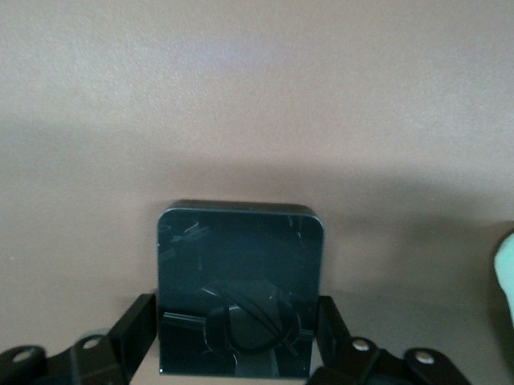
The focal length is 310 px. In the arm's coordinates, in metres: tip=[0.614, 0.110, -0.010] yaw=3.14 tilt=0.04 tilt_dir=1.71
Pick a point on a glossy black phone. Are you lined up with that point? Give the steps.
Glossy black phone: at (239, 289)
Going straight down, the gripper lands at: (238, 306)
Error right in the picture ≈ 0.002 m
Error up in the picture ≈ 0.022 m
Picture right, in the arm's axes = (cos(yaw), sin(yaw)) = (cos(3.14), sin(3.14)) = (-1.000, 0.002)
Picture up, in the arm's axes = (-sin(yaw), cos(yaw)) = (-0.002, -1.000)
Move = error right × picture right + error up × picture up = 0.002 × (-1.000, 0.002) + 0.022 × (-0.002, -1.000) = (-0.002, -0.022) m
Target = tip + move = (0.614, 0.110) + (-0.002, -0.022) = (0.612, 0.088) m
Distance to move = √((-0.002)² + (-0.022)²) = 0.022 m
Lined up (within 0.02 m)? 0.022 ≥ 0.02, so no
